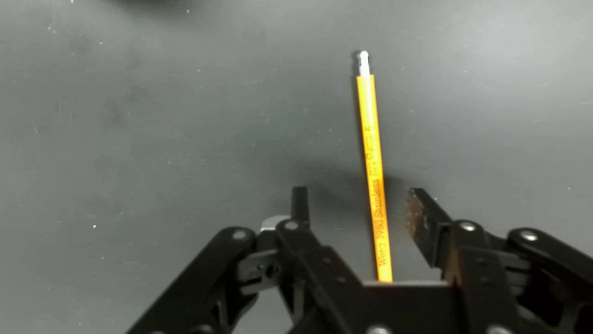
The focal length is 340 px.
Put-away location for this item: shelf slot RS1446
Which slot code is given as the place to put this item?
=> RS1446
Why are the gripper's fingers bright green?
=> The gripper's fingers aren't green; they are black.
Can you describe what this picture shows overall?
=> A slim yellow-orange object with a silvery white tip, much like a pen or pencil, lies on a dark grey surface. The black fingers of a gripper reach in from the bottom of the view, one on each side of it. Small pale specks are scattered over the surface.
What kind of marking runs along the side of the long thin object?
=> Faint printed lettering
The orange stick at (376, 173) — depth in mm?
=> 178 millimetres
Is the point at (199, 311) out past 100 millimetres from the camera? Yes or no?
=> no
